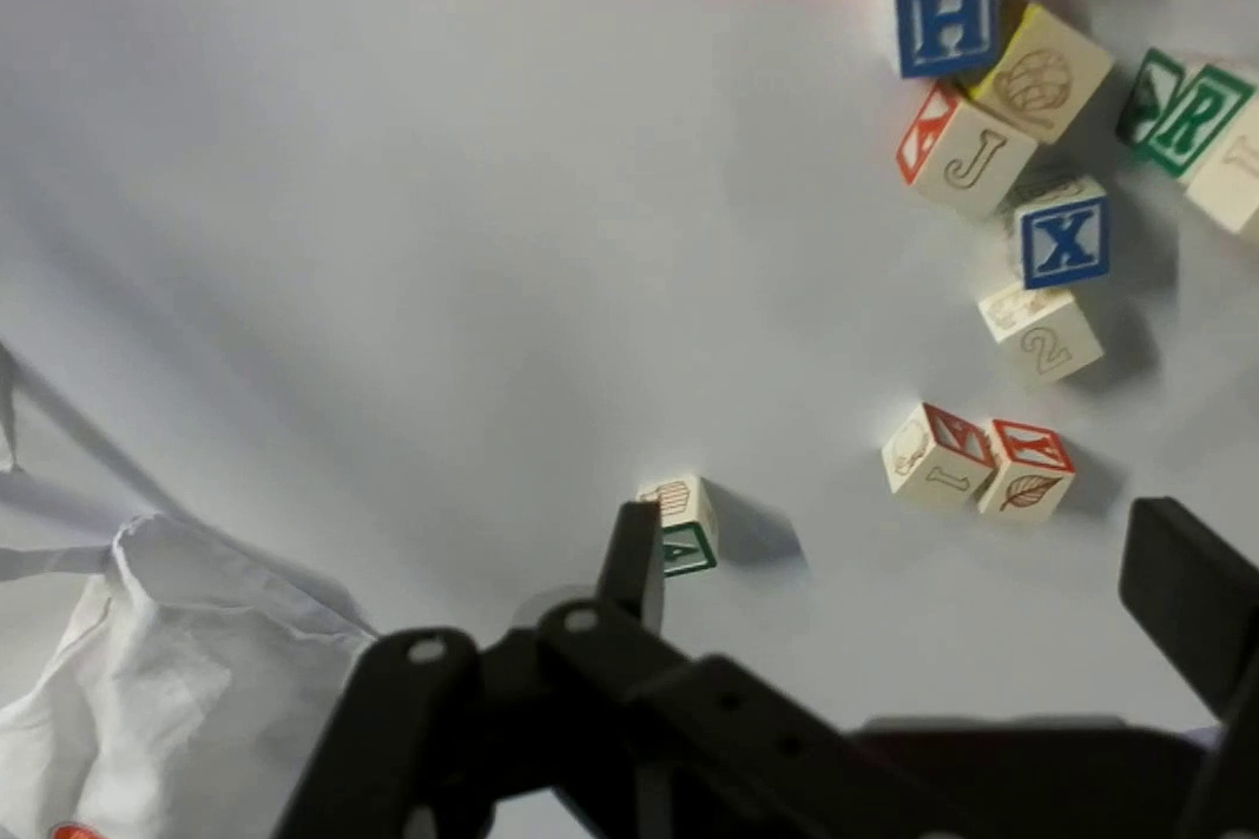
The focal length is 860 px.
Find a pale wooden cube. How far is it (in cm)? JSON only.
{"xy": [962, 154], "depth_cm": 26.8}
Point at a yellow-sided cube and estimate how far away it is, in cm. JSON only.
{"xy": [1036, 90], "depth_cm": 25.7}
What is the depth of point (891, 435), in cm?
37.3
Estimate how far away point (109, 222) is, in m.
0.314
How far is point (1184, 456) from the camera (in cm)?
38.3
